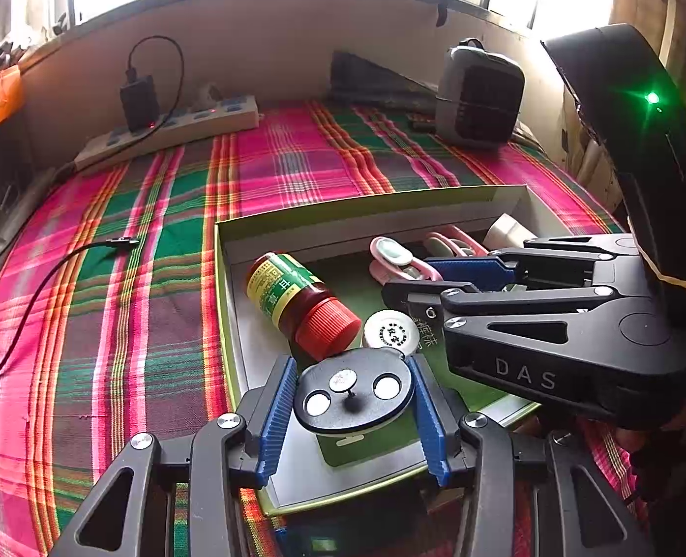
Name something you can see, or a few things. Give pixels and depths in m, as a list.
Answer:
- black disc [350,395]: 0.103 m
- box [330,209]: 0.178 m

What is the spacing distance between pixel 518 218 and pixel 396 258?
14.7cm

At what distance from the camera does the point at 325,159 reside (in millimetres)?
277

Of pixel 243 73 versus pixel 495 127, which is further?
pixel 243 73

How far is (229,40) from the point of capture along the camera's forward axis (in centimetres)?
31.0

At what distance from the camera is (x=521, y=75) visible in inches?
10.46

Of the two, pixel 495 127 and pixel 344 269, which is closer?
pixel 344 269

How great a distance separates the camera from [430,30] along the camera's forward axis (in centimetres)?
36.4

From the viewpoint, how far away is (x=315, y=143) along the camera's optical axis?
12.00 inches

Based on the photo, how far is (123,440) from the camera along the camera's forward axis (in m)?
0.107

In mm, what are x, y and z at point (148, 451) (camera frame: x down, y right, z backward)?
(45, -52, -58)

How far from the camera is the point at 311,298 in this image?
0.133 meters

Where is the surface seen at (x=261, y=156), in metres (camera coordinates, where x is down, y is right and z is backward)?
(-0.122, -0.082, -0.278)

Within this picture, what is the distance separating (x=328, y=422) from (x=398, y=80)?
0.459 meters

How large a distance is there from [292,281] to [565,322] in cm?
11.1

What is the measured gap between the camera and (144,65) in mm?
282

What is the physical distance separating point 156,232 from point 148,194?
69 millimetres

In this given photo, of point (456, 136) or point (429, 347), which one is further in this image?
point (456, 136)
